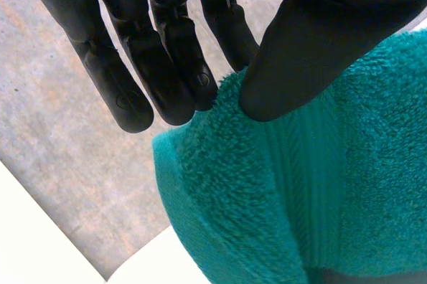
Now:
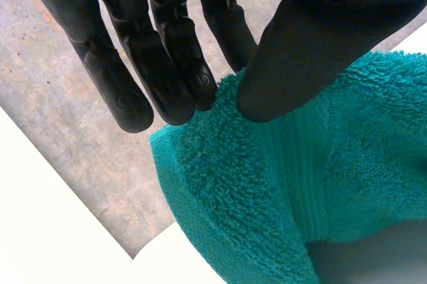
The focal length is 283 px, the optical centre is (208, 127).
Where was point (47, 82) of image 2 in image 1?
[14, 90]
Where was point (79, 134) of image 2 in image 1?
[49, 146]
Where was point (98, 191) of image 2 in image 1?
[70, 207]
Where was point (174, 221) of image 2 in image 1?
[152, 239]
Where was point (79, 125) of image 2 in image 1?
[49, 136]
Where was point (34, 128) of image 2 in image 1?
[0, 139]
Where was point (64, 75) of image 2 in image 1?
[34, 82]
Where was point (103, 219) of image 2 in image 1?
[75, 237]
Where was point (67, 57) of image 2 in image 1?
[37, 63]
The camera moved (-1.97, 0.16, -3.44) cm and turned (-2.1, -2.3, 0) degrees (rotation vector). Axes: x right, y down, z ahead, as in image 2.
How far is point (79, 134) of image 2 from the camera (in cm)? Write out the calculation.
In image 1: (49, 146)
Lens distortion: small
With the camera's turn undone = (49, 146) rotated by (2.1, 2.3, 0) degrees = (64, 135)
Parallax in x = 64 − 79 = -15 px
Pixels from centre = 64 − 208 = -144 px
Depth = (focal length × move right − pixels from centre × move ahead) ÷ parallax = (283 × (-1.97) − (-144) × (-3.44)) ÷ (-15) = (-557.51 − 495.36) ÷ (-15) = -1052.87 ÷ (-15) = 70.2 cm
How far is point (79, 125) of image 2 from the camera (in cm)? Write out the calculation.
In image 1: (49, 136)
Lens distortion: small
With the camera's turn undone = (49, 136) rotated by (2.1, 2.3, 0) degrees = (64, 126)
Parallax in x = 64 − 79 = -15 px
Pixels from centre = 64 − 208 = -144 px
Depth = (focal length × move right − pixels from centre × move ahead) ÷ parallax = (283 × (-1.97) − (-144) × (-3.44)) ÷ (-15) = (-557.51 − 495.36) ÷ (-15) = -1052.87 ÷ (-15) = 70.2 cm
